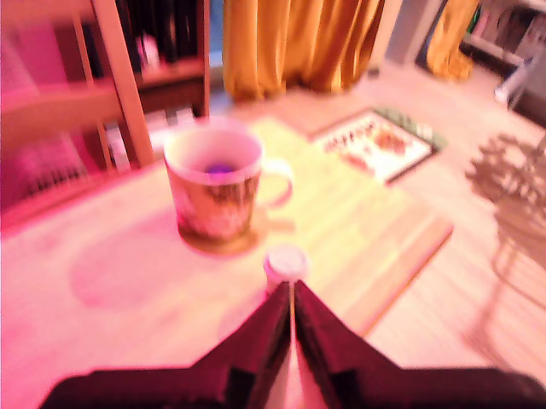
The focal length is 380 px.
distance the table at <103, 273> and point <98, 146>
1.09 meters
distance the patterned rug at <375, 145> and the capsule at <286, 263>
1.60 meters
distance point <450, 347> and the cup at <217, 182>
1.05 meters
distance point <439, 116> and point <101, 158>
1.68 meters
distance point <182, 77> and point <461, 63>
1.94 meters
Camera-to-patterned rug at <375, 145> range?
1.78 meters
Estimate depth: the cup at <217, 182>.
0.29 meters
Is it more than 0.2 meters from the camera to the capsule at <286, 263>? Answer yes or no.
yes
